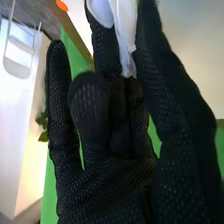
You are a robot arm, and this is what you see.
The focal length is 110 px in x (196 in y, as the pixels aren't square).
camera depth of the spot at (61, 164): 10 cm
